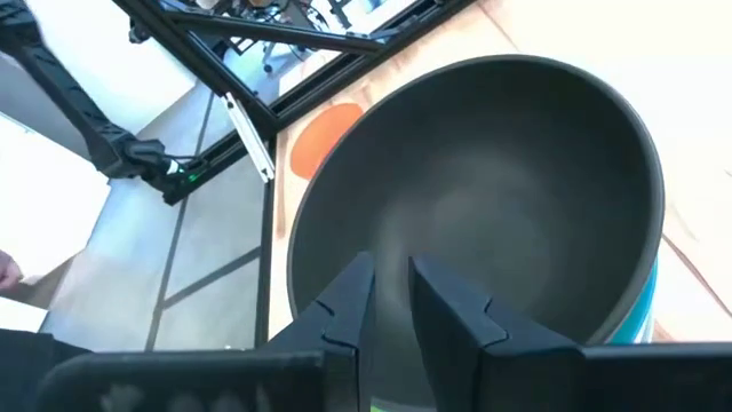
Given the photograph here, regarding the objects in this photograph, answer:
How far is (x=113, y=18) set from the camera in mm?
3273

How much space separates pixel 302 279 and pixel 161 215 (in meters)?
3.091

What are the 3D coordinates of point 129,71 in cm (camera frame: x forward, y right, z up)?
(354.2, -223.2, 127.0)

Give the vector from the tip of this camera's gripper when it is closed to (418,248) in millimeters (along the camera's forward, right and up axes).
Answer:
(98, 19, -6)

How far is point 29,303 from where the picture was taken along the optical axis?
344.0 cm

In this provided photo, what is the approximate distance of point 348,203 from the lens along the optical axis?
208 mm

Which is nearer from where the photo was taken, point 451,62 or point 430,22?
point 451,62

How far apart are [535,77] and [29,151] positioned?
4478 mm

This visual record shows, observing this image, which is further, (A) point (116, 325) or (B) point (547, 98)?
(A) point (116, 325)

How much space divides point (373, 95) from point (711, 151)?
389 mm

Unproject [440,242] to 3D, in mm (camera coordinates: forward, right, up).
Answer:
(204, 42, -20)

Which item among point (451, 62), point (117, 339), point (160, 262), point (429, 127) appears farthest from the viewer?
point (160, 262)

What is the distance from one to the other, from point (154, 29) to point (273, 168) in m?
0.247

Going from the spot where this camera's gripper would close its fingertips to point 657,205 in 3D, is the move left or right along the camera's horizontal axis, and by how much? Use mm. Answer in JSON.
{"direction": "right", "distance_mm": 77}

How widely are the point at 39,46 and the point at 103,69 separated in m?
3.615

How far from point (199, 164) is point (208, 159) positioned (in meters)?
0.022

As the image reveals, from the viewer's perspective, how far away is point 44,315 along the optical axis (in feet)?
10.229

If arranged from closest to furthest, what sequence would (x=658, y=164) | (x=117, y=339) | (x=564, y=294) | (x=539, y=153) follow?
(x=658, y=164) < (x=564, y=294) < (x=539, y=153) < (x=117, y=339)

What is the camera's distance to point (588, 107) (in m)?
0.145

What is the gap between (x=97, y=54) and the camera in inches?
133.55

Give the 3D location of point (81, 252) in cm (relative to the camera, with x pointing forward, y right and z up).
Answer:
(343.0, -260.7, -44.2)

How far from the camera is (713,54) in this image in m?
0.301

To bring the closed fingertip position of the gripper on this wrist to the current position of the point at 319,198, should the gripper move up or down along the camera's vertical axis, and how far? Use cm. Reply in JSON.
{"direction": "up", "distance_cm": 2.2}

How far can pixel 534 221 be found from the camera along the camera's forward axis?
18.3 centimetres

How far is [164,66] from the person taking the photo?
11.806ft

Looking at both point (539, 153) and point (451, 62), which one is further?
point (451, 62)

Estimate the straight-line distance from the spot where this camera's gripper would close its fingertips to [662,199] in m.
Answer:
0.081
